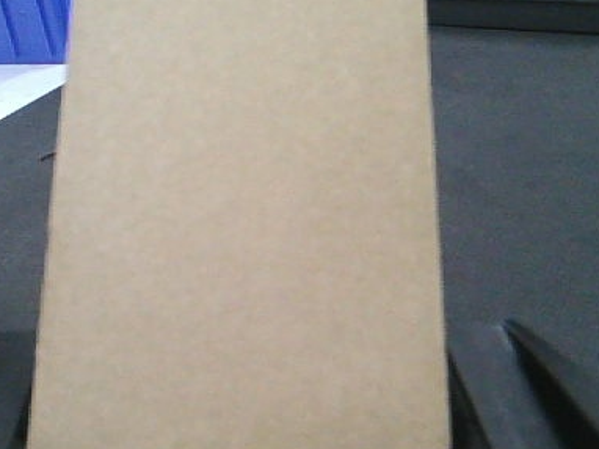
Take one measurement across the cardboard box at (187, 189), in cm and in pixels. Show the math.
Actual span ~ 4.4 cm
Edges: (52, 189), (436, 189)
Span in the image = 436 - 52 = 384 px
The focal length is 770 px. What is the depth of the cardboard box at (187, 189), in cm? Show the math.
Distance from the camera = focal length * actual span / span in the image = 770 * 4.4 / 384 = 8.8 cm
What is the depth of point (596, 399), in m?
0.084
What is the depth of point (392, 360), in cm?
8.4
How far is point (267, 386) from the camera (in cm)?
8.3
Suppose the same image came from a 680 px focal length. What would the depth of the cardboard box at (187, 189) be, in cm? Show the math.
Distance from the camera = focal length * actual span / span in the image = 680 * 4.4 / 384 = 7.8 cm
